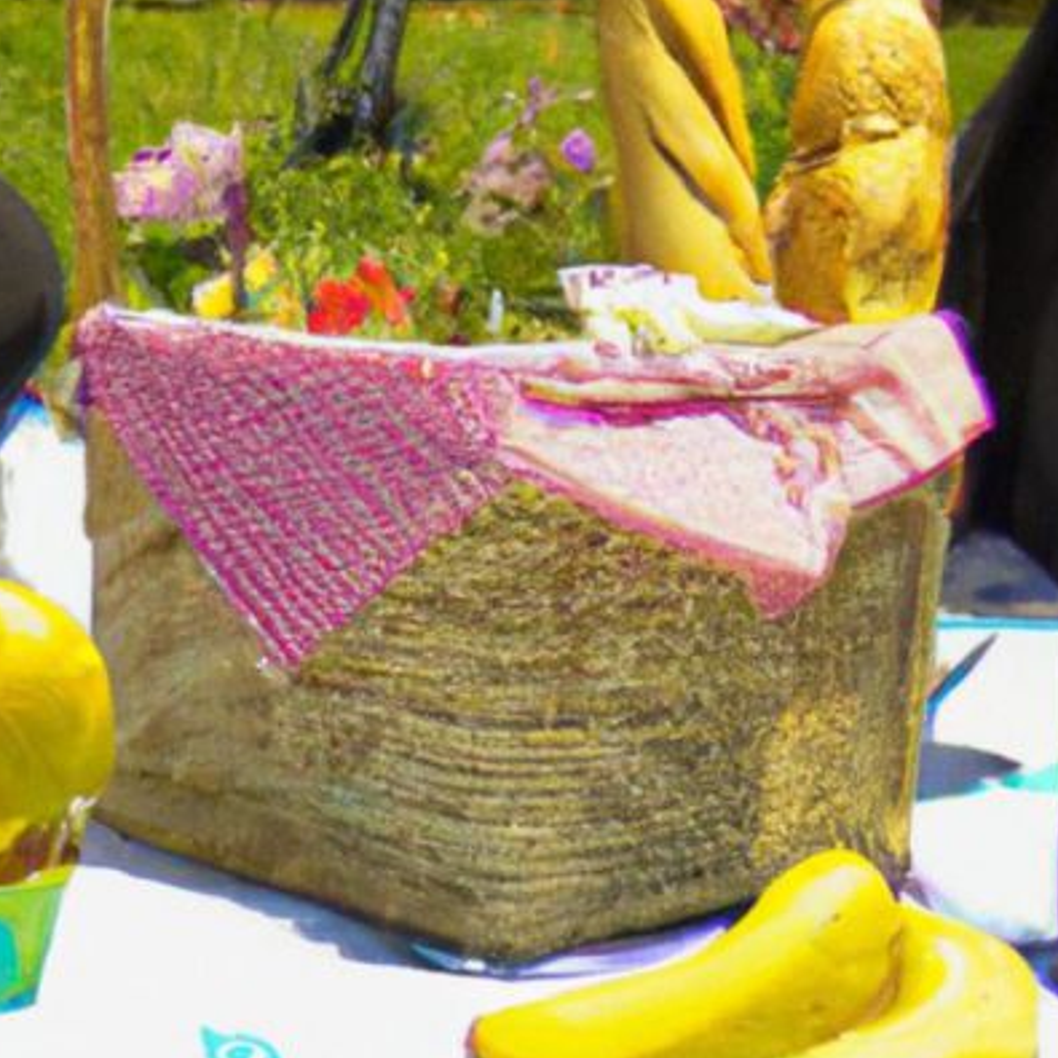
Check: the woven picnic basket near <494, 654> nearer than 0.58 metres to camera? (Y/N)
N
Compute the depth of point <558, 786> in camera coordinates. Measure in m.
Seen from the camera, point <558, 786> lies at a depth of 1.32 metres.
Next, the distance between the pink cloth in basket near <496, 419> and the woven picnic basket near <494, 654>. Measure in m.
The real-world distance between the pink cloth in basket near <496, 419> and the woven picnic basket near <494, 654> is approximately 0.09 metres.
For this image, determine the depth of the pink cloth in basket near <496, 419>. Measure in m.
The pink cloth in basket near <496, 419> lies at roughly 1.29 metres from the camera.
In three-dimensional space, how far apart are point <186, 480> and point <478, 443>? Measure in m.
Point <186, 480> and point <478, 443> are 0.14 metres apart.
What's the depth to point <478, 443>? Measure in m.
The camera depth at point <478, 443> is 1.29 metres.
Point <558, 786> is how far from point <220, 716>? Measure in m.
The distance separating point <220, 716> and point <558, 786> is roughly 0.15 metres.
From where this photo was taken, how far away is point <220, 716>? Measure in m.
The distance from the camera to point <220, 716> comes out to 1.40 metres.
